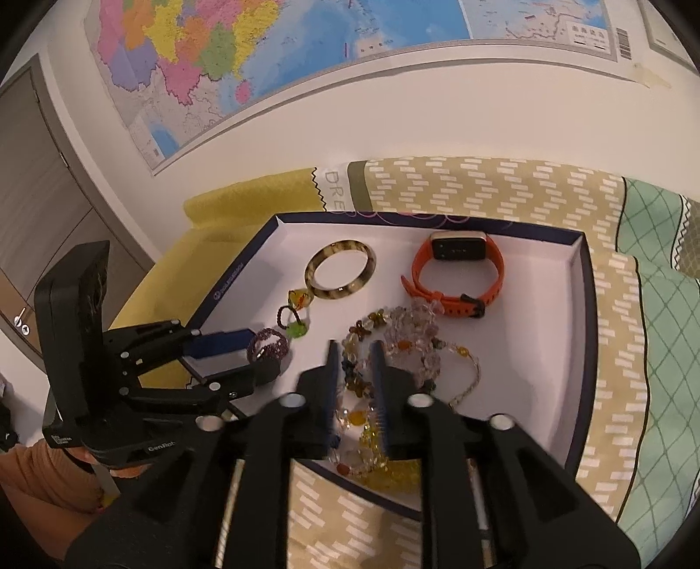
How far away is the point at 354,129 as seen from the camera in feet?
0.85

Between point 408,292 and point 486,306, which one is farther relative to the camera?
point 408,292

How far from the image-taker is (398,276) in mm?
203

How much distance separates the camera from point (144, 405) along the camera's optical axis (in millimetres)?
106

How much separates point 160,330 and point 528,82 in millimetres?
360

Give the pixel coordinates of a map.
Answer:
(263, 57)

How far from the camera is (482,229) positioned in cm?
17.6

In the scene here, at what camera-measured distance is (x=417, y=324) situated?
0.505 feet

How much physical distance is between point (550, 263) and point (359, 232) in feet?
0.54

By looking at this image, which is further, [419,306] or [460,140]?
[460,140]

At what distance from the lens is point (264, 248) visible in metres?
0.28

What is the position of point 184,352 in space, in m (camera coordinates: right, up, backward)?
(-0.124, -0.052, -0.167)

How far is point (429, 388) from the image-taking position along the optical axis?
138 millimetres

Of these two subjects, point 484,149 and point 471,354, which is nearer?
point 471,354

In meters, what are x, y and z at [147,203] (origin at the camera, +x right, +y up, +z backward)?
(-0.753, 0.288, -0.746)

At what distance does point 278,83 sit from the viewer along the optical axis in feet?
0.79

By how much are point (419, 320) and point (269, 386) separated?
0.382ft

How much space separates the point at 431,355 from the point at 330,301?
96 millimetres
